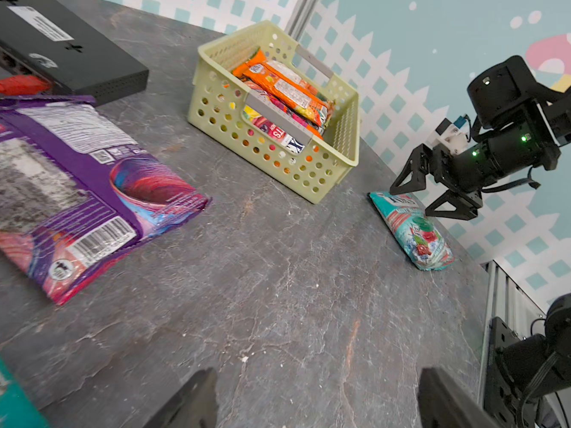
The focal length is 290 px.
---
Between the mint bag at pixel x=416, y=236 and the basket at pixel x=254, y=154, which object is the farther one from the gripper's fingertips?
the mint bag
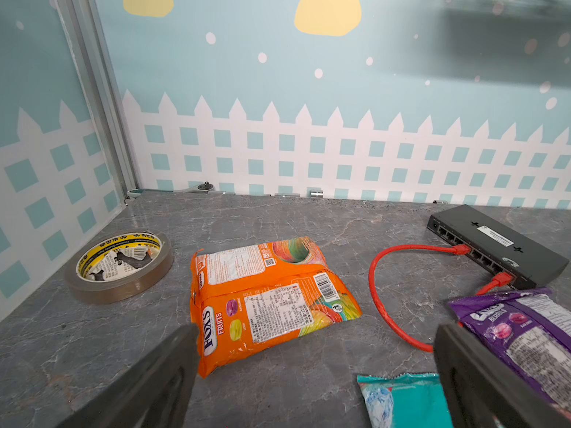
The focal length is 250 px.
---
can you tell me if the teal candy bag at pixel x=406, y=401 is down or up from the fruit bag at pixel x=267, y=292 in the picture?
down
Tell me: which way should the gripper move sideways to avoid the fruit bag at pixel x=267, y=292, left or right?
right
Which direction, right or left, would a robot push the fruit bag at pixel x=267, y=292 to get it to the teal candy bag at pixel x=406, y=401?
right
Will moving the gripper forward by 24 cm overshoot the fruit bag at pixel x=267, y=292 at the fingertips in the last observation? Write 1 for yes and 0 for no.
1
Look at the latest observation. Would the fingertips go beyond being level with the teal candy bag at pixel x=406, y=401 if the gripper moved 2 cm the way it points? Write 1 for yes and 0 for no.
0
